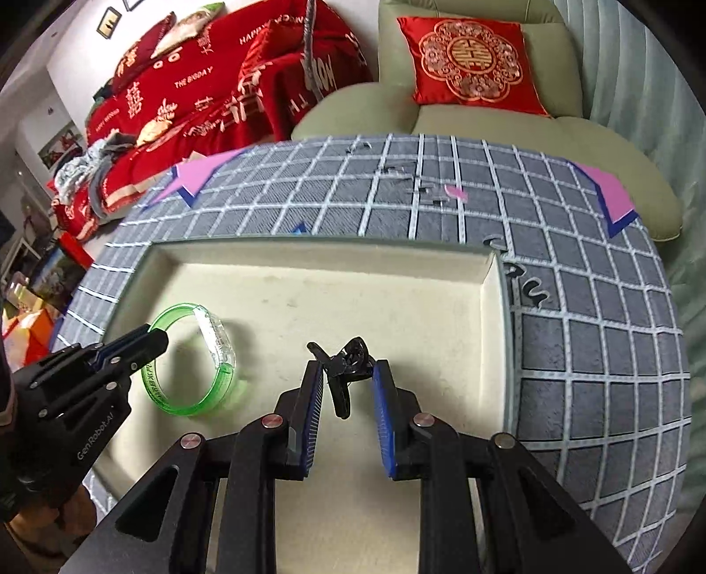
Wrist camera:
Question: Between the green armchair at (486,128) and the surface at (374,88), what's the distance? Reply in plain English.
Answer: About 300mm, straight-line.

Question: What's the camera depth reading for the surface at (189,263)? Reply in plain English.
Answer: 221mm or so.

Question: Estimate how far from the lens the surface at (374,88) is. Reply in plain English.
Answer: Maybe 541mm.

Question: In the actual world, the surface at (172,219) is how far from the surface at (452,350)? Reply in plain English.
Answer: 344mm

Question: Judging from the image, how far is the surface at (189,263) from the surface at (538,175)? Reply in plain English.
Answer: 364mm

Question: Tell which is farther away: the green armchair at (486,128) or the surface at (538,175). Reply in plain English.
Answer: The green armchair at (486,128), I'd say.

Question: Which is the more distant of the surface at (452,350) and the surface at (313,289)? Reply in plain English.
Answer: Probably the surface at (313,289).

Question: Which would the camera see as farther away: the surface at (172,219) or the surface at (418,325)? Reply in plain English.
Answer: The surface at (172,219) is further.

